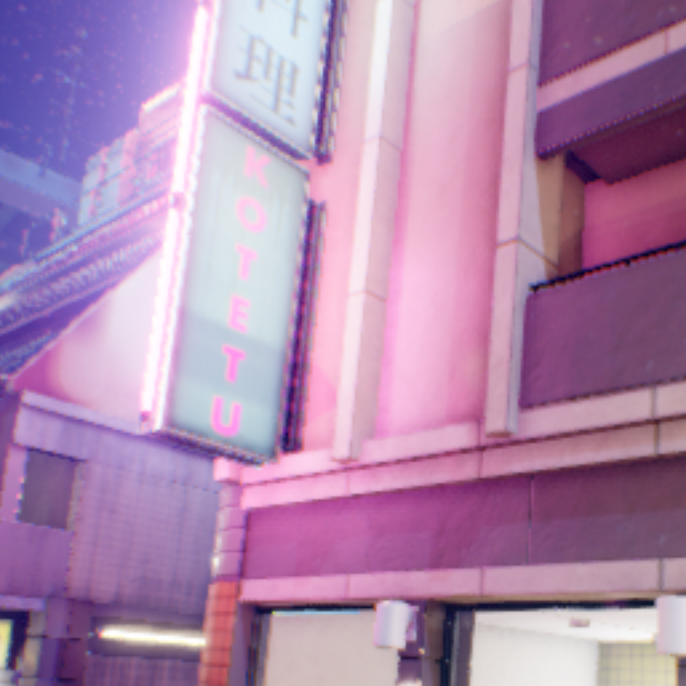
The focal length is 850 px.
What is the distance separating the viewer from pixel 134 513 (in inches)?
563

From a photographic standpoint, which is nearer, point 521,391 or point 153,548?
point 521,391

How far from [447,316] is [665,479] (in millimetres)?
3070

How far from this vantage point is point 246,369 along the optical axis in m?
9.32

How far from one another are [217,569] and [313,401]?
2318mm

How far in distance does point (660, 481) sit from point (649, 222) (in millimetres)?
3280

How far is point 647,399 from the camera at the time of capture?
249 inches

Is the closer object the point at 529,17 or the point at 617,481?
the point at 617,481

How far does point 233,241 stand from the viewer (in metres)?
9.60

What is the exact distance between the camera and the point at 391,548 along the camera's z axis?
321 inches

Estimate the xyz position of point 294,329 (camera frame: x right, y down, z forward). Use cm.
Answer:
(-46, -8, 984)

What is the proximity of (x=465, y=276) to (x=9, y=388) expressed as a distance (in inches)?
316

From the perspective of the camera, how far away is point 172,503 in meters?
14.8

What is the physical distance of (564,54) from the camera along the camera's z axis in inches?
328

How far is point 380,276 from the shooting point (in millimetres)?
9360

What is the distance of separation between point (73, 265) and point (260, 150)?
15530 millimetres

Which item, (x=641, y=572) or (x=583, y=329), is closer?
(x=641, y=572)

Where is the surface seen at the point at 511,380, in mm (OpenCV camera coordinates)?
(1445, 320, 7289)

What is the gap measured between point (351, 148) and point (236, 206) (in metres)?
1.80

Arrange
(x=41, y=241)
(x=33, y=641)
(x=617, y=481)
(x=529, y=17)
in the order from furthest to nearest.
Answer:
(x=41, y=241) > (x=33, y=641) > (x=529, y=17) > (x=617, y=481)

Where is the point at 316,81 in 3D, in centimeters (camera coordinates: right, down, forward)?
(-18, -287, 1094)

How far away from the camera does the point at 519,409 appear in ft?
23.9

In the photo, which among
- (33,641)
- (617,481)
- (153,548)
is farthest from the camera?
(153,548)
